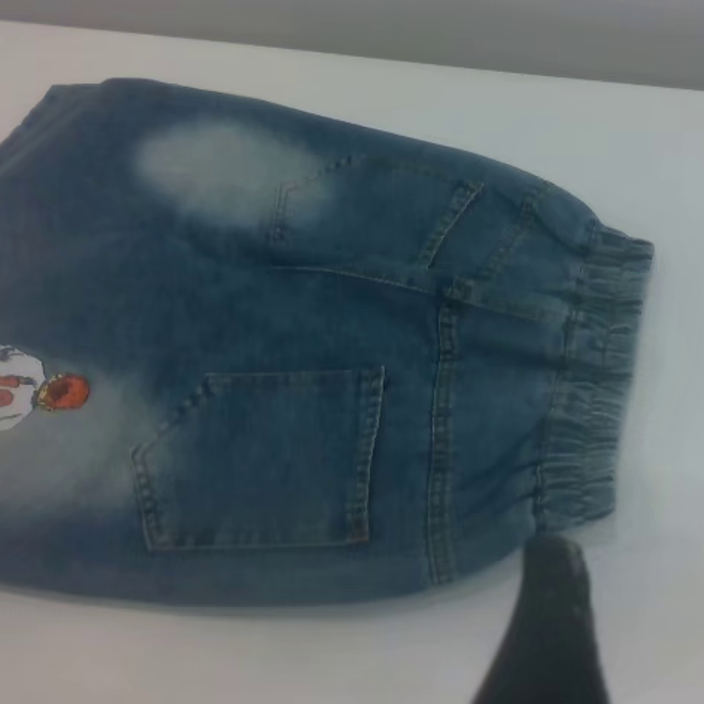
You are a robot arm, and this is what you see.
With the gripper opened to 0.06 m, will the back pocket located at (260, 464) fit between the fingers?

no

How far is the back pocket located at (260, 464) from me, looking through this camera?

0.508 m

